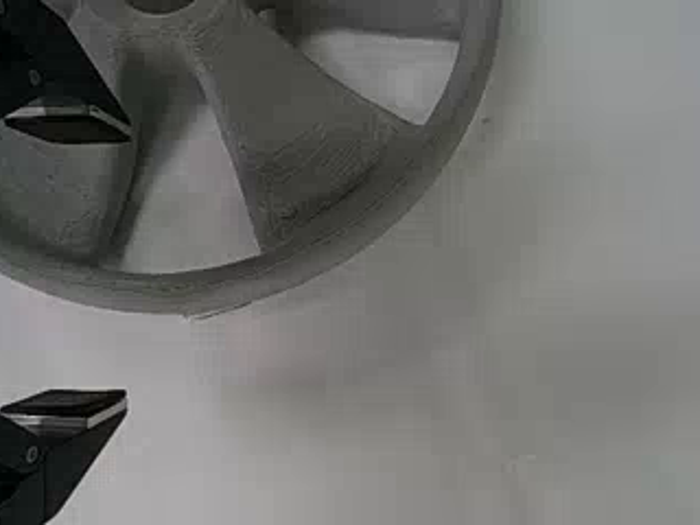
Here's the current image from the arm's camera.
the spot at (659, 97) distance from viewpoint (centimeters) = 23.8
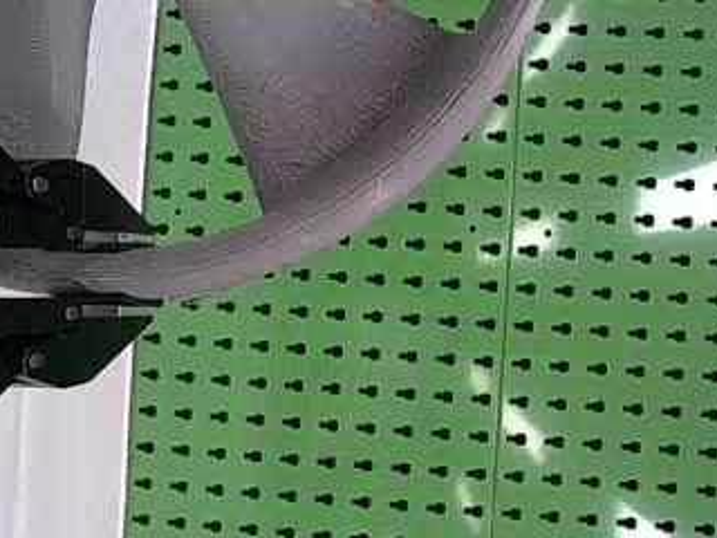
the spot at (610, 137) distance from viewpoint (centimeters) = 64.4
